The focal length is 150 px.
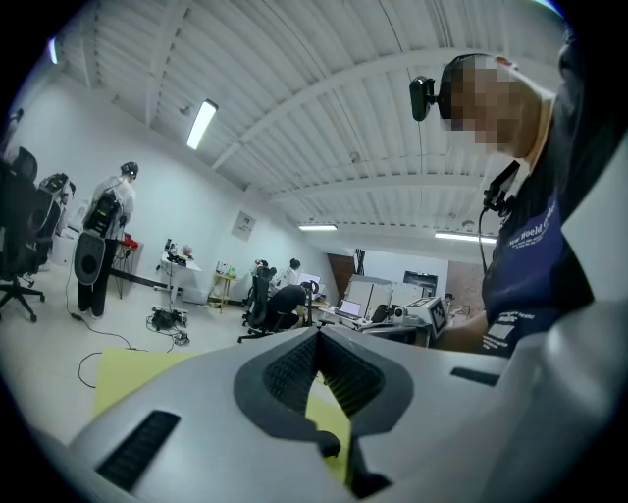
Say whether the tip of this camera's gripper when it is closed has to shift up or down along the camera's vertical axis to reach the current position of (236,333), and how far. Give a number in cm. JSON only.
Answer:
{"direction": "down", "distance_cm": 120.5}

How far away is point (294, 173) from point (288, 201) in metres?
1.106

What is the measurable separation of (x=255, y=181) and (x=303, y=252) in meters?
2.698

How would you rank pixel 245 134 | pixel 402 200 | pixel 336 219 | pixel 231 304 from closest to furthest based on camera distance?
pixel 245 134 < pixel 402 200 < pixel 231 304 < pixel 336 219

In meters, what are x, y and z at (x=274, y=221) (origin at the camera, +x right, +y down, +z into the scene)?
(-1.184, -0.895, 3.987)

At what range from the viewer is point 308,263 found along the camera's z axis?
5.227 m

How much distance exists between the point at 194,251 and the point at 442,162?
14.361ft

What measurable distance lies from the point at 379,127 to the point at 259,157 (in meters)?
2.077

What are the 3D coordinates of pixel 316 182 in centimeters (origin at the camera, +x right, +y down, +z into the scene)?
(-0.8, -137.3, 268.5)

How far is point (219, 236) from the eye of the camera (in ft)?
9.541

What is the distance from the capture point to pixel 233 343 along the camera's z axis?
1.700 metres

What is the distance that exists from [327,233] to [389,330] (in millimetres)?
4413

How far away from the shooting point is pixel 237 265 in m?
3.276

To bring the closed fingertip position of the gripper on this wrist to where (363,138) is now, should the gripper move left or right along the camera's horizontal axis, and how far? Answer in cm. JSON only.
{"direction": "right", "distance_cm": 56.8}

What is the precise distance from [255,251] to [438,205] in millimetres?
4038

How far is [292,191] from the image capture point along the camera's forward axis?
10.383 feet

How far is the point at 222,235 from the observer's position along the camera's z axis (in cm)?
295.3

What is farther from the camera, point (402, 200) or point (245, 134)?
point (402, 200)

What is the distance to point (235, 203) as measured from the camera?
3124 millimetres

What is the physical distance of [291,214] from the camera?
14.413 feet

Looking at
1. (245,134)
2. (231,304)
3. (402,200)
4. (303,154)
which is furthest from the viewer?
(231,304)

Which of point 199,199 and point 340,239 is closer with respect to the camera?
point 199,199

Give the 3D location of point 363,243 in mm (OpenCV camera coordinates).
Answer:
(1280, -290, 3963)

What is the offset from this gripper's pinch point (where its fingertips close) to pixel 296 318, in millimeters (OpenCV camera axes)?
(-294, 877, 1900)

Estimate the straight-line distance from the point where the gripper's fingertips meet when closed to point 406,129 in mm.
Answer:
2038

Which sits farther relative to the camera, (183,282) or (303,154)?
(183,282)

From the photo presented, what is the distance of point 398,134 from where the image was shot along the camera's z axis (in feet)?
4.238
